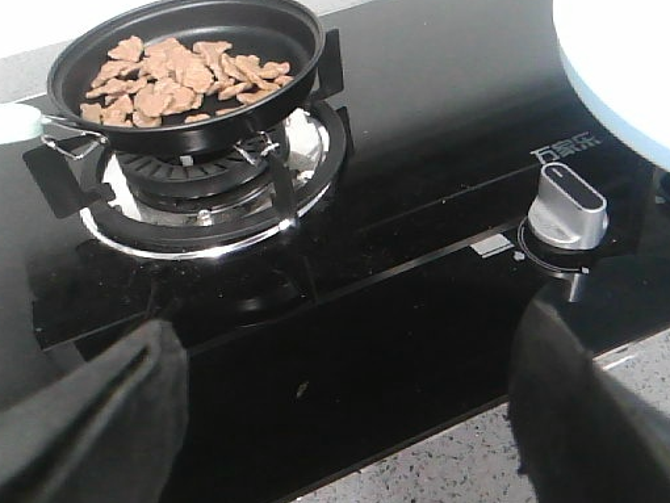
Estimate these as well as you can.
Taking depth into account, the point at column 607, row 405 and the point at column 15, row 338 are 352 mm apart.
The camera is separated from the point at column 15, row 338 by 364 mm.
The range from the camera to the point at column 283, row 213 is 383 mm.
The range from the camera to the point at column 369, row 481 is 284 mm.
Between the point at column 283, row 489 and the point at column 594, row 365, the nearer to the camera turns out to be the point at column 594, row 365.
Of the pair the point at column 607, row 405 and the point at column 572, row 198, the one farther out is the point at column 572, row 198.
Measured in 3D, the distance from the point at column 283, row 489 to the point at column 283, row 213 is 159 mm.
